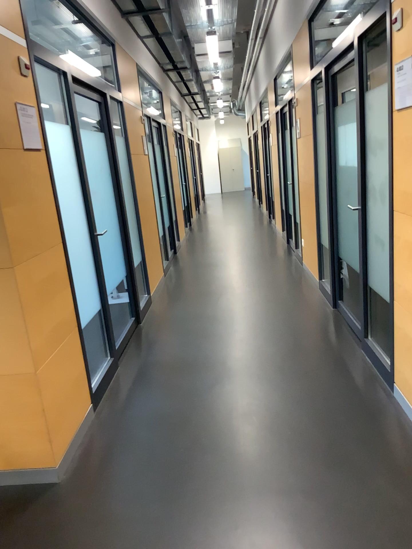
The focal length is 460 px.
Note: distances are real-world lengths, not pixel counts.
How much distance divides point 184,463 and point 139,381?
986mm

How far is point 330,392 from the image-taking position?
276cm

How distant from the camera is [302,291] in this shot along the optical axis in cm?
479

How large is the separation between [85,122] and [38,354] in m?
1.89

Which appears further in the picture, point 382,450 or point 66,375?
point 66,375

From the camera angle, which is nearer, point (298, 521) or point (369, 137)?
point (298, 521)

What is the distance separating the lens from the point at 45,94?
97.1 inches

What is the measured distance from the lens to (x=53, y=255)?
7.95 ft

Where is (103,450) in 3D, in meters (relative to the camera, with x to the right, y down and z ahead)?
(-0.55, 0.94, 2.42)

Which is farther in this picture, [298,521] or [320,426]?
[320,426]

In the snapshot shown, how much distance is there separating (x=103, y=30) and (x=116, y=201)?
4.93 feet

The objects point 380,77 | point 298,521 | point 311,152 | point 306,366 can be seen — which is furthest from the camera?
point 311,152

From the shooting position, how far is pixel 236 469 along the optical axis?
2.17m

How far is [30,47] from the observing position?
2311 mm

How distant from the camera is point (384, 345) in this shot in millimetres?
2854

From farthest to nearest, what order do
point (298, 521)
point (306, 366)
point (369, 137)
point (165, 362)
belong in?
point (165, 362)
point (306, 366)
point (369, 137)
point (298, 521)

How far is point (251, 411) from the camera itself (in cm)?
264

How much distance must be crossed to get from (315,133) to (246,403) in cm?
277

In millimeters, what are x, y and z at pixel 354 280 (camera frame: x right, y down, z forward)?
(1255, 69, 3887)

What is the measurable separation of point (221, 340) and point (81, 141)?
184 cm

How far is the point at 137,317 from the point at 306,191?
86.0 inches

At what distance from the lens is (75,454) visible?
2391 mm

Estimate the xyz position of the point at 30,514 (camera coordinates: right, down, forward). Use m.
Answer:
(-0.78, 1.07, 2.03)
